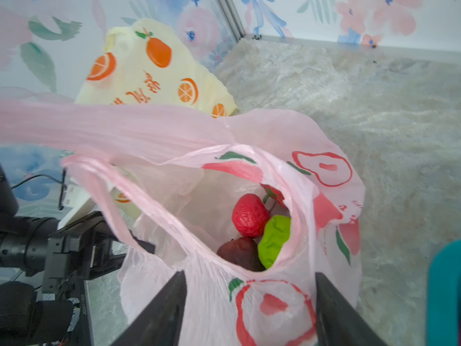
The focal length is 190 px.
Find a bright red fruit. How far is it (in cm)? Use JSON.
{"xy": [250, 214], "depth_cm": 26.4}
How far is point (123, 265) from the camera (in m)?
0.266
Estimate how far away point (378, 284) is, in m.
0.218
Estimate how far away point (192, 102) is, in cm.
35.5
